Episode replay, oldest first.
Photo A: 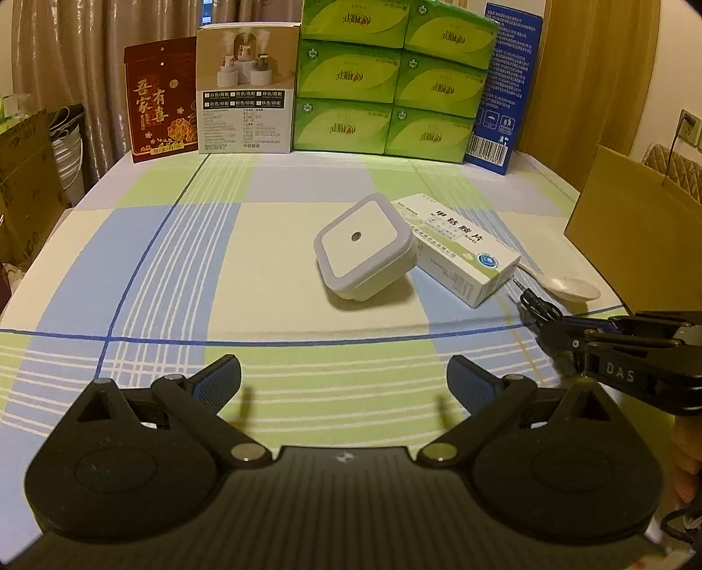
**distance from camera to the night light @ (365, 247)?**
About 20.8 cm.

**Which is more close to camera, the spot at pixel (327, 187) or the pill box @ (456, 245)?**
The pill box @ (456, 245).

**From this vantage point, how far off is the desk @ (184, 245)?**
About 25.2 cm.

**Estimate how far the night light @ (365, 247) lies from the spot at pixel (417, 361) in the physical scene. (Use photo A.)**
About 7.9 cm.

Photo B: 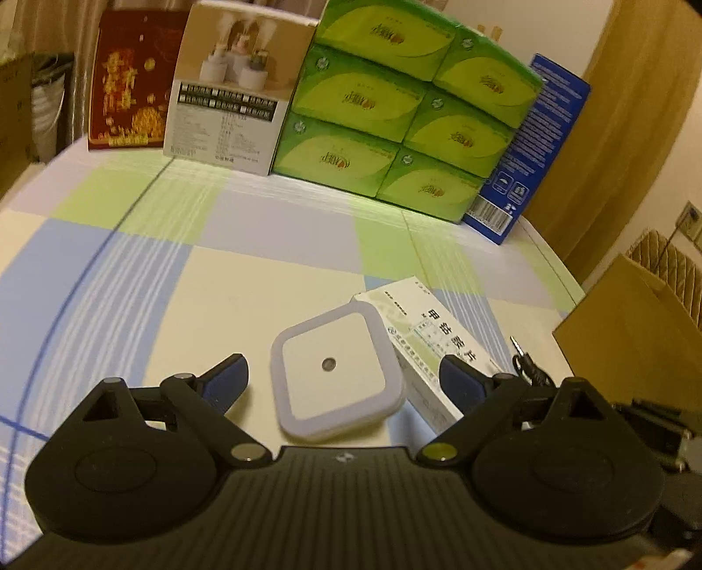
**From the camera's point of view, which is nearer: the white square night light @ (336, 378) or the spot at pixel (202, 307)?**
The white square night light @ (336, 378).

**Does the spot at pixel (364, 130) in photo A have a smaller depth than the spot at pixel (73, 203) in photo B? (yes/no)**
No.

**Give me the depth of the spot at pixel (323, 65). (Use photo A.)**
About 35.0 cm.

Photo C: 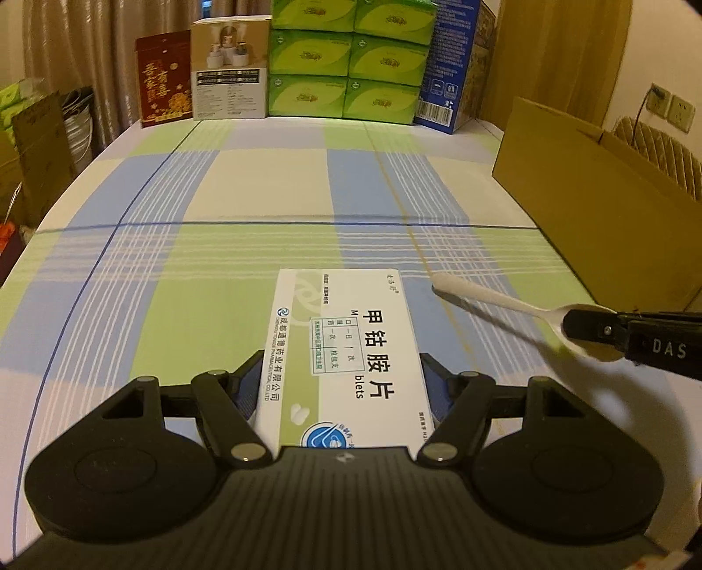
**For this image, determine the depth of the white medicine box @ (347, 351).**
About 13.9 cm.

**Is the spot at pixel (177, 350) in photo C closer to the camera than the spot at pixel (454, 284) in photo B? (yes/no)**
Yes.

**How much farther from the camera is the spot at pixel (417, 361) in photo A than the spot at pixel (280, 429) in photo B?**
3.1 cm.

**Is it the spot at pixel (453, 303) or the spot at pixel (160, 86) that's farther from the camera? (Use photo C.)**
The spot at pixel (160, 86).

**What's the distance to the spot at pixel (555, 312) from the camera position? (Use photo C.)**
About 18.6 cm.

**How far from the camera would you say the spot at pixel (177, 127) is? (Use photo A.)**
About 37.0 cm.

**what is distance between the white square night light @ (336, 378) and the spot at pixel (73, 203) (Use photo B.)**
About 27.3 cm.

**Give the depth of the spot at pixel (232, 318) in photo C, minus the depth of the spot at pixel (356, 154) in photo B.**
-14.8 cm.

